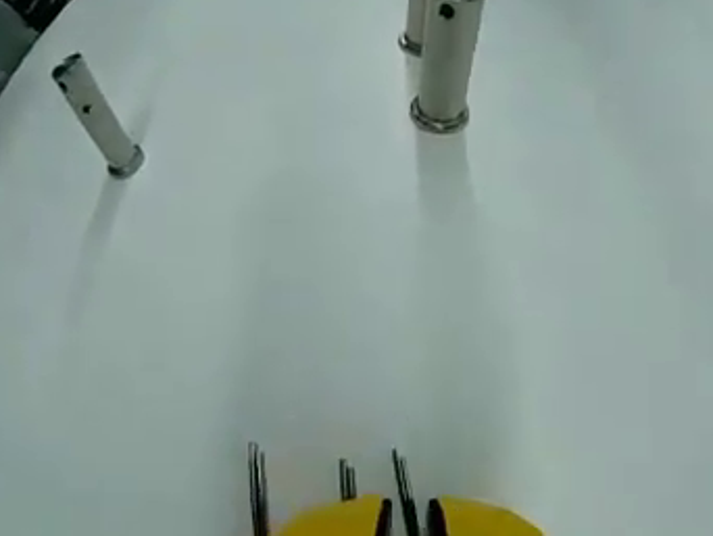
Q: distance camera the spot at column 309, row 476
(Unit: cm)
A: 12.1 centimeters.
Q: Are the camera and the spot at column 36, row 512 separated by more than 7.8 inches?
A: No.
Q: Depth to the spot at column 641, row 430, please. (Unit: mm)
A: 119 millimeters.
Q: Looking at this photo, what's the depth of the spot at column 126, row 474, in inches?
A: 4.8 inches.
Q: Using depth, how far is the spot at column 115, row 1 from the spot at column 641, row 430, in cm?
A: 43.6 centimeters.
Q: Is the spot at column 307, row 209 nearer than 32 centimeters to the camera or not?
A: Yes.
